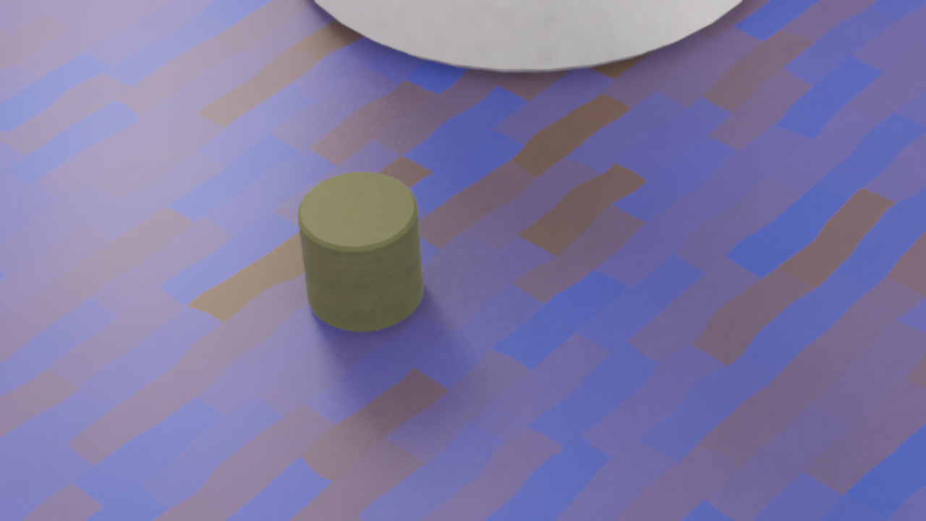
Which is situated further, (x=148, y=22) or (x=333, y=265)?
(x=148, y=22)

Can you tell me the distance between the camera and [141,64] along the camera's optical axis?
0.587m

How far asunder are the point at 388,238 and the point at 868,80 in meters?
0.153

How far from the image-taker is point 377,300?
0.499 meters

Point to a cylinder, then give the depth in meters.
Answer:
(361,251), 0.488 meters

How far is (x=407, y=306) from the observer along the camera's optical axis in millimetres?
507

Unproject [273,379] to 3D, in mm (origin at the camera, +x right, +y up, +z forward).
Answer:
(-44, -27, 496)

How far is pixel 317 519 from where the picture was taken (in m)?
0.465

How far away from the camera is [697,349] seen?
1.634ft

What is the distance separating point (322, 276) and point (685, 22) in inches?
5.46

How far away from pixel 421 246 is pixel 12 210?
10.5 cm

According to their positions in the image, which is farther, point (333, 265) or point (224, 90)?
point (224, 90)

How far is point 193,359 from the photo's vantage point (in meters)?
0.502

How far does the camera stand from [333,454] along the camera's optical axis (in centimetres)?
47.9

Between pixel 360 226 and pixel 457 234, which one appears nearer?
pixel 360 226

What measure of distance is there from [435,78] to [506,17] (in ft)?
0.094

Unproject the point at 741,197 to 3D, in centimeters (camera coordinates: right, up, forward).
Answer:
(6.9, 1.6, 53.6)

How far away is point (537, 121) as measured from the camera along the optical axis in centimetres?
56.2
